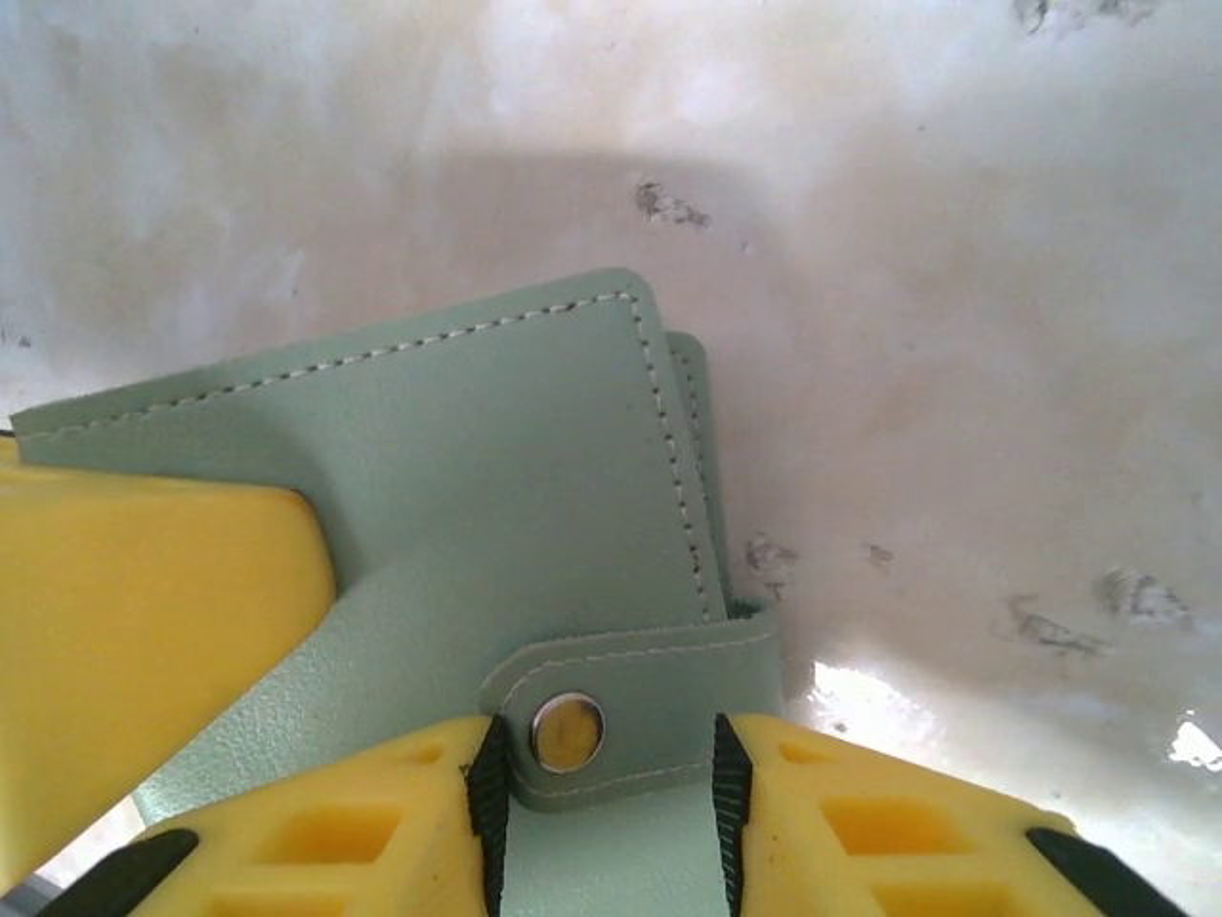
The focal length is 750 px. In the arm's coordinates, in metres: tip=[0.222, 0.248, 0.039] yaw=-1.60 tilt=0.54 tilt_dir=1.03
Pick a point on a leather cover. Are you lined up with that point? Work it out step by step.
Leather cover: pixel (499, 457)
Spot straight below the gripper: (616, 750)
Gap right in the picture: about -0.015 m
Gap up in the picture: about 0.036 m
Picture right, in the arm's axes = (cos(yaw), sin(yaw)) = (cos(-1.60), sin(-1.60)) = (-0.029, -1.000)
Picture up, in the arm's axes = (-sin(yaw), cos(yaw)) = (1.000, -0.029)
Move = gap right * picture right + gap up * picture up = -0.015 * (-0.029, -1.000) + 0.036 * (1.000, -0.029) = (0.036, 0.014) m
Target = tip + move = (0.222, 0.248) + (0.036, 0.014) = (0.258, 0.262) m
Distance to move = sqrt(0.036^2 + 0.014^2) = 0.039 m
Lined up (within 0.02 m)? 0.039 >= 0.02, so no
